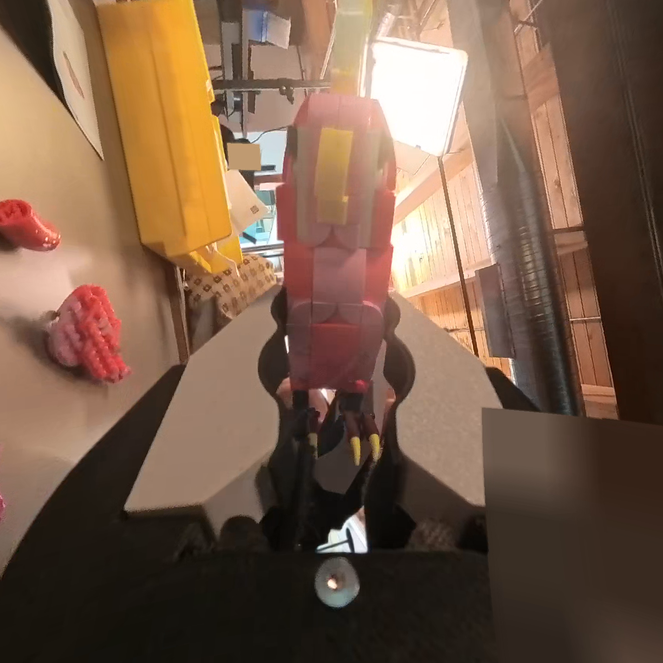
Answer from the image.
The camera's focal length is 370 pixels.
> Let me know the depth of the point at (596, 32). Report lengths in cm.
212.0 centimeters from the camera.
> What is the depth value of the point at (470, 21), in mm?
Maybe 2522 millimeters.
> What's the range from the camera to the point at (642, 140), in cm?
It's about 218.1 centimeters away.
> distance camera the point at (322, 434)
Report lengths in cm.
It's 19.5 centimeters away.
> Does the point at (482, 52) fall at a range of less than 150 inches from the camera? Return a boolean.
true
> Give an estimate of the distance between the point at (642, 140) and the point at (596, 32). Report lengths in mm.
About 682 millimeters, straight-line.
